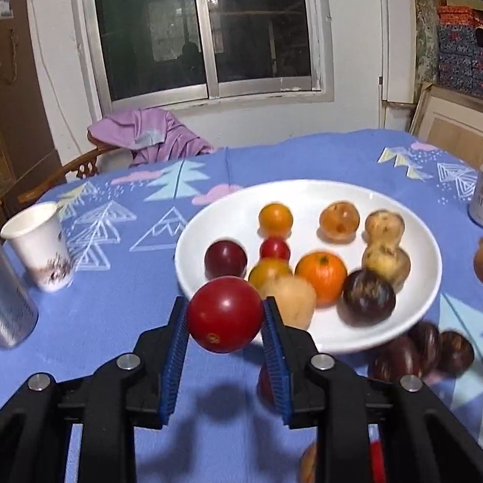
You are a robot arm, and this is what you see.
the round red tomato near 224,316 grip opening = 3 cm
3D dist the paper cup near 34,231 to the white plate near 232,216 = 22 cm
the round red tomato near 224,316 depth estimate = 10 cm
